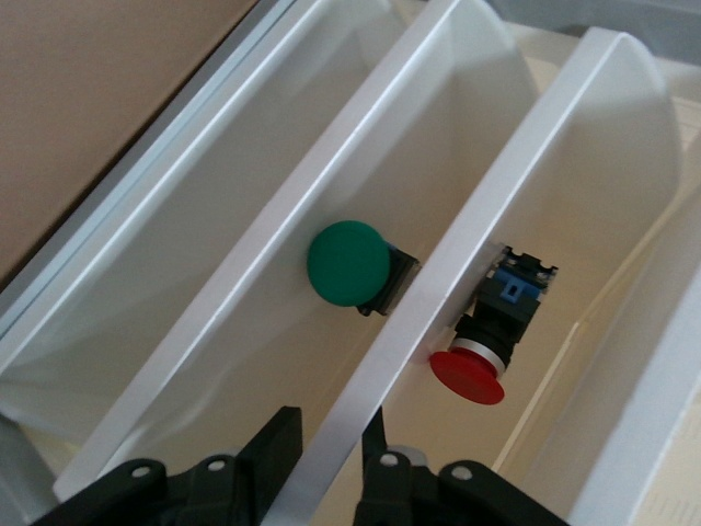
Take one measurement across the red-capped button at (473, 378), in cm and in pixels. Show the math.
Physical size ≈ 3.7 cm
Opposite edges: (436, 352), (502, 399)
Size in pixels = √((502 - 436)² + (399 - 352)²) = 81 px
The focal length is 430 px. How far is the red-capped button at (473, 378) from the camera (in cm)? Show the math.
Distance = focal length × physical size / size in pixels = 430 × 3.7 / 81 = 19.6 cm
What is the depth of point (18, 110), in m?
0.153
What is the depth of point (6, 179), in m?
0.161
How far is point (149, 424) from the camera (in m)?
0.148
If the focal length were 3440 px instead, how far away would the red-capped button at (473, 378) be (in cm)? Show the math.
Distance = focal length × physical size / size in pixels = 3440 × 3.7 / 81 = 157.1 cm
